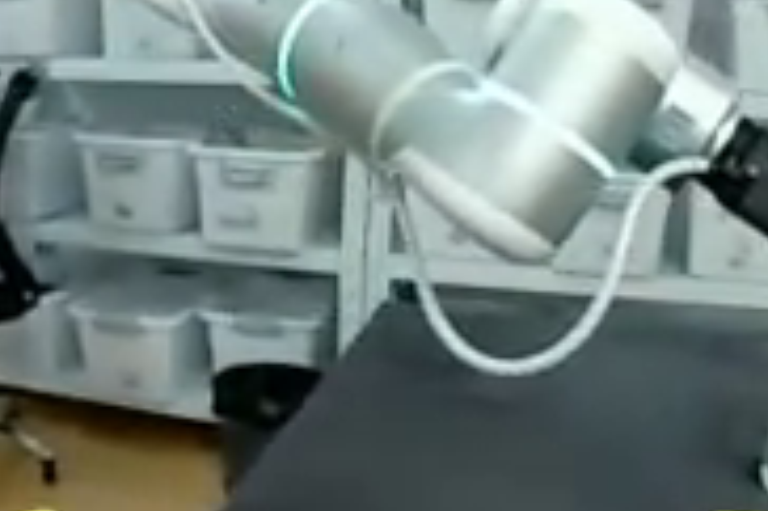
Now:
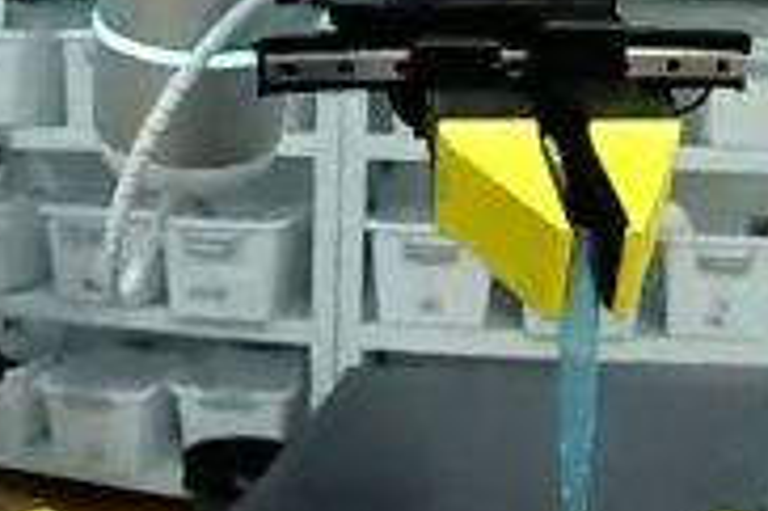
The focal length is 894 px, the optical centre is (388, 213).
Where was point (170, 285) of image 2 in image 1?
[203, 213]
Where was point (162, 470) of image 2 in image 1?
[192, 395]
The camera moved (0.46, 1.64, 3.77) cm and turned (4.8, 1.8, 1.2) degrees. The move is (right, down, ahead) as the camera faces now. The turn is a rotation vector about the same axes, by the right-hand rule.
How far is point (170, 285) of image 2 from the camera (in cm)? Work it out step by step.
Same point in image 1: (203, 213)
Lens distortion: small
Without the rotation = (203, 213) rotated by (-4.8, -1.8, -1.2) degrees = (174, 293)
Disparity in y = 293 - 285 = 8 px, too small to triangulate
Depth ~ 196.4 cm
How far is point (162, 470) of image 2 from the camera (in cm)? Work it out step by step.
Same point in image 1: (192, 395)
Lens distortion: too large to triangulate
Depth ~ 204.9 cm
